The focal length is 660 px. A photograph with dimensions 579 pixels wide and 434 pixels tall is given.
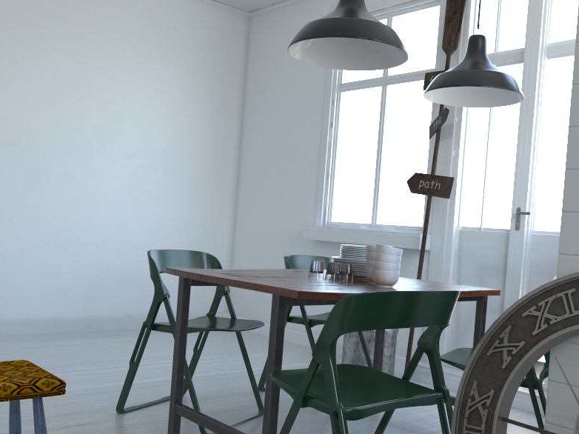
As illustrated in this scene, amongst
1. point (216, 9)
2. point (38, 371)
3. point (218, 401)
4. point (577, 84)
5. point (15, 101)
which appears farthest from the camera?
point (216, 9)

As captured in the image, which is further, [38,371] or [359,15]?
[359,15]

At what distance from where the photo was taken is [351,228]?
6338 millimetres

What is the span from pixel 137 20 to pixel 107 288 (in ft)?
9.13

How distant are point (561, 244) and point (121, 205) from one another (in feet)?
17.5

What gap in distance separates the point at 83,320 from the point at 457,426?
5.03m

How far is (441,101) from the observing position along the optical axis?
460 cm

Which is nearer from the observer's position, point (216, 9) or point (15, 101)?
point (15, 101)

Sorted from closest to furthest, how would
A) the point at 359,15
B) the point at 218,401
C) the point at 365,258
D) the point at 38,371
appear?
the point at 38,371, the point at 359,15, the point at 365,258, the point at 218,401

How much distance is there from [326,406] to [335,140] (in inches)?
180

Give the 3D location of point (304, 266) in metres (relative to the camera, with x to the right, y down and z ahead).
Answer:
(0.11, 0.37, 4.88)

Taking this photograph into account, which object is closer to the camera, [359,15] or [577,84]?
[577,84]

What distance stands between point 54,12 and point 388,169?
3.49 m

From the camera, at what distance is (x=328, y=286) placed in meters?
3.10

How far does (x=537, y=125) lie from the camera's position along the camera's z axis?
4924 mm

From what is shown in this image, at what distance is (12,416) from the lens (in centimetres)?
265

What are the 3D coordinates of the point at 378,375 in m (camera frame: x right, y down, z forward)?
(0.39, 0.68, 2.81)

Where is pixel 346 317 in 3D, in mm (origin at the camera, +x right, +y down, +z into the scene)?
(196, 347, 2252)

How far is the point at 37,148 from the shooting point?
6299 mm

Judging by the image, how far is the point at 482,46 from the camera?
14.0ft

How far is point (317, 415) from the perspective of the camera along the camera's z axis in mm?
4170

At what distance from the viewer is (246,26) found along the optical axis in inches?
308

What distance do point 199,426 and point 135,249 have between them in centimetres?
365
